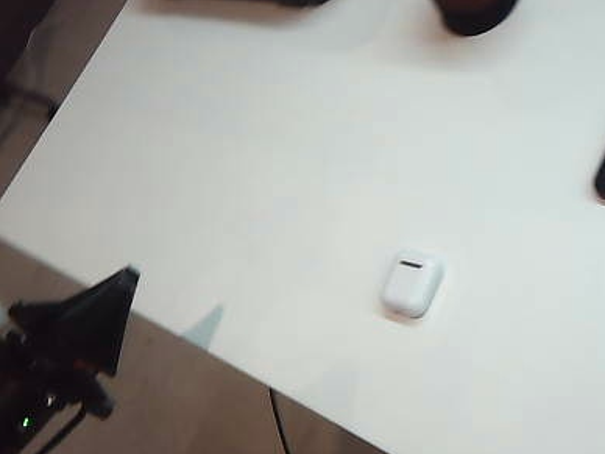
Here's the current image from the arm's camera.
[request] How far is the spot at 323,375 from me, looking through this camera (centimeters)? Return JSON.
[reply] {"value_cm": 61.6}
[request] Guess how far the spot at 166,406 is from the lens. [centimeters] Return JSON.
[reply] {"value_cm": 175.1}
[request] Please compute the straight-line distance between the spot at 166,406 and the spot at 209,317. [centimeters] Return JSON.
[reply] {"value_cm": 111.0}
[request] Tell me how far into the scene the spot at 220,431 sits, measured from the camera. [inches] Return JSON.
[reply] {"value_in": 63.8}
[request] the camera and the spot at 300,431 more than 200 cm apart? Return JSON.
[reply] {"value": false}
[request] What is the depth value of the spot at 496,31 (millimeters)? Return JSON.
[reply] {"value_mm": 696}
